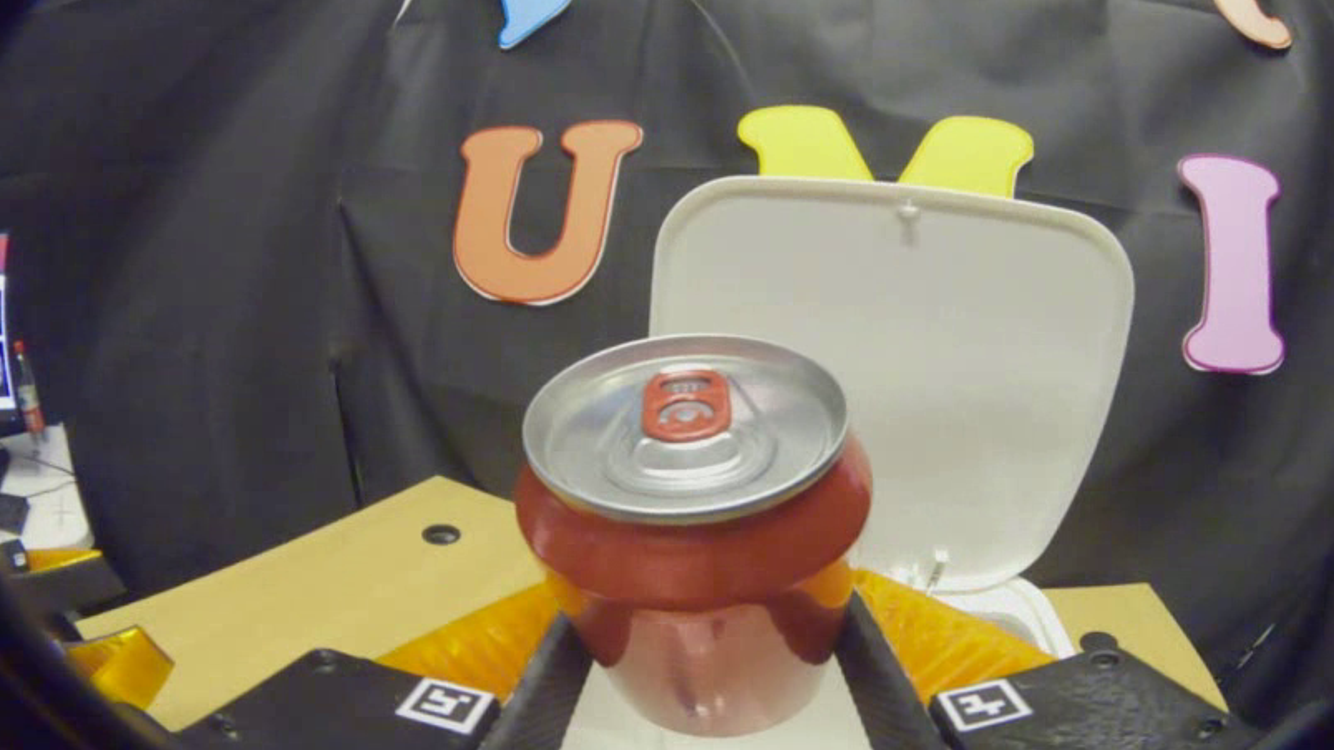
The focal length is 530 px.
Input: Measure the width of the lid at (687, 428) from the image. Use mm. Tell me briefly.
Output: Measured across, the lid at (687, 428) comes to 56 millimeters.
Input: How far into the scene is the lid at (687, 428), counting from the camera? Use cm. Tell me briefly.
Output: The lid at (687, 428) appears at a camera distance of 8.9 centimeters.
